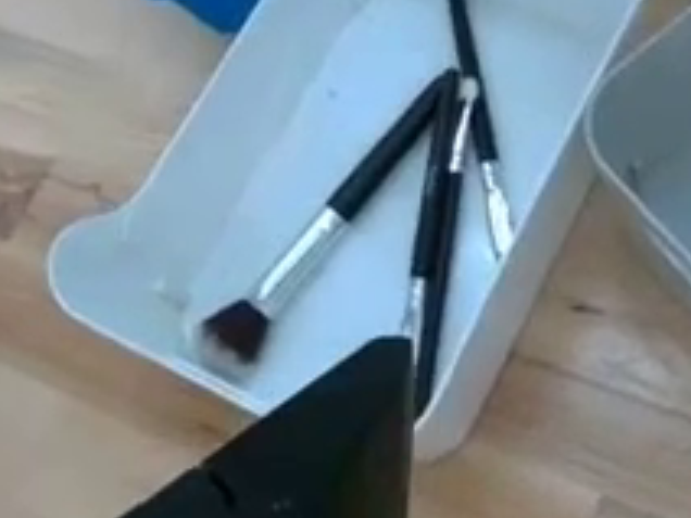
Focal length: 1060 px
Which is closer: point 396,239, point 497,333?
Answer: Point 497,333
i need the depth for point 272,460
Answer: Approx. 7.8 cm
Need depth of point 598,252 from the camera.
Answer: Approx. 38.4 cm
From the camera, how far is point 213,174?
Answer: Approx. 40.7 cm
What's the 3D distance point 272,460 to point 213,174?
Answer: Approx. 33.5 cm
I want to know how far point 389,288 is from the camera.
Answer: Approx. 39.8 cm
Measure the straight-line distance from point 497,333 to point 396,239.
Answer: Approx. 7.1 cm
